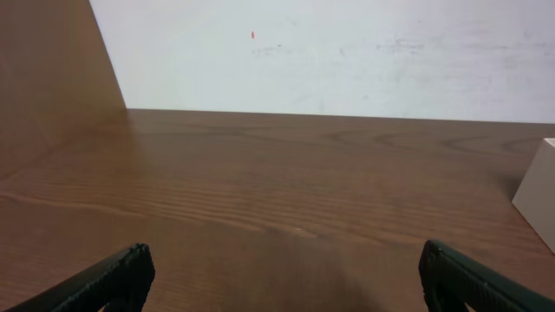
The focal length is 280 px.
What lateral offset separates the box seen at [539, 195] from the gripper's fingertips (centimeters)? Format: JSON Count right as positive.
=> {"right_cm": 28.7}
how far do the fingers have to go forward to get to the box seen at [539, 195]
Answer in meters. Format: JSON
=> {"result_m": 0.187}
